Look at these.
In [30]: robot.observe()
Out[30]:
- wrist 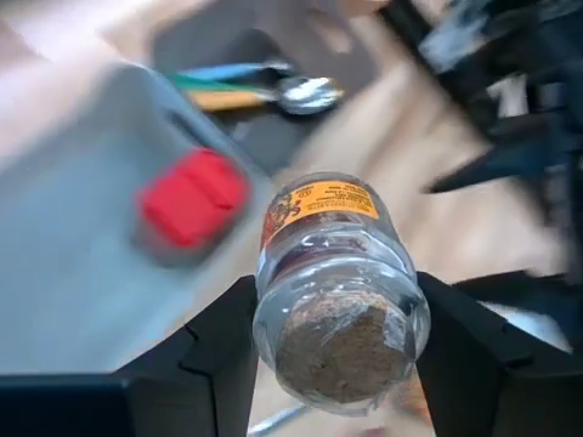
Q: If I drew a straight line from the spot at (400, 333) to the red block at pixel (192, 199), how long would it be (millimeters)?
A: 200 mm
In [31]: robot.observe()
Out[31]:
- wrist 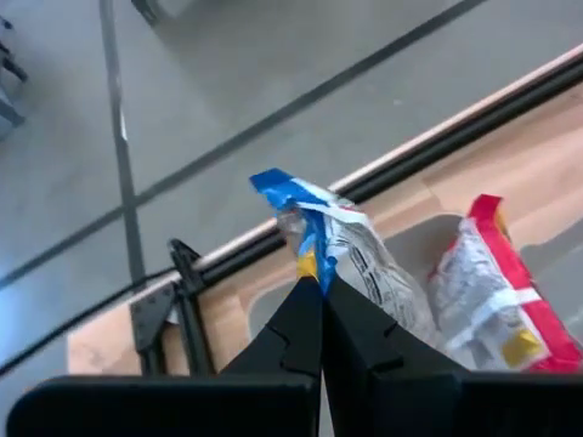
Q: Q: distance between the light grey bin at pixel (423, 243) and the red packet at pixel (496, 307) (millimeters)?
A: 106 mm
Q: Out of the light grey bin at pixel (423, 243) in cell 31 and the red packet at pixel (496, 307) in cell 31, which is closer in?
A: The red packet
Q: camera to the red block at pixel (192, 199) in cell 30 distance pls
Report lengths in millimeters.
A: 254 mm
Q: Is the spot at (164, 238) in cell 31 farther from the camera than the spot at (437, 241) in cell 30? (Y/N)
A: Y
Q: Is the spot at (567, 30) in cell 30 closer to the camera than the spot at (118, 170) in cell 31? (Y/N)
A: Y
